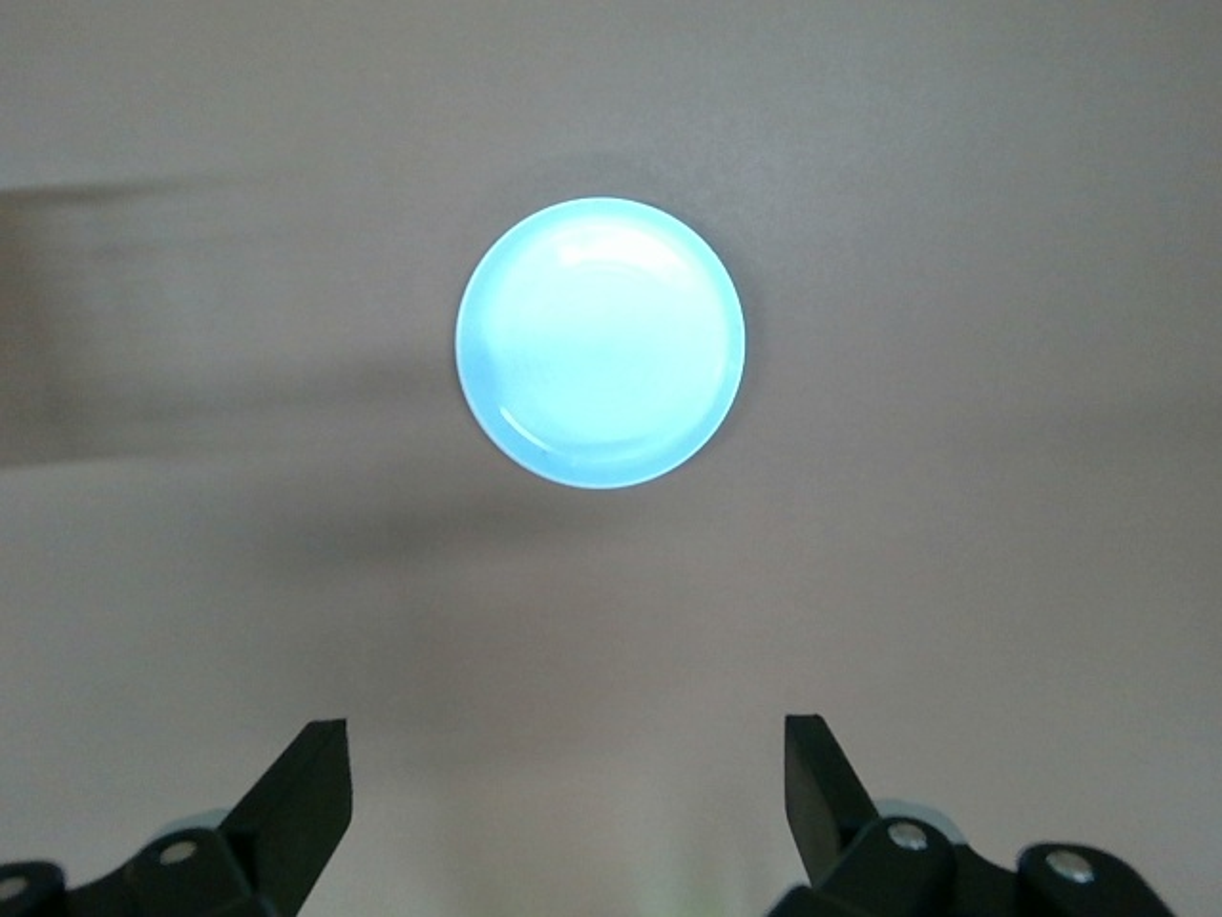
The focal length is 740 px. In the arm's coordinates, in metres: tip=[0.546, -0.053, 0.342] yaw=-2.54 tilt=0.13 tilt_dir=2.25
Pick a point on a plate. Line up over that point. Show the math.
Plate: at (602, 344)
Spot straight below the gripper: (588, 426)
Error right in the picture ≈ 0.011 m
Error up in the picture ≈ 0.054 m
Picture right, in the arm's axes = (cos(yaw), sin(yaw)) = (cos(-2.54), sin(-2.54)) = (-0.824, -0.566)
Picture up, in the arm's axes = (-sin(yaw), cos(yaw)) = (0.566, -0.824)
Move = error right × picture right + error up × picture up = 0.011 × (-0.824, -0.566) + 0.054 × (0.566, -0.824) = (0.021, -0.051) m
Goal = tip + move = (0.546, -0.053) + (0.021, -0.051) = (0.567, -0.104) m
Distance to move = √(0.021² + (-0.051)²) = 0.055 m
Already lined up (within 0.02 m)? 0.055 ≥ 0.02, so no
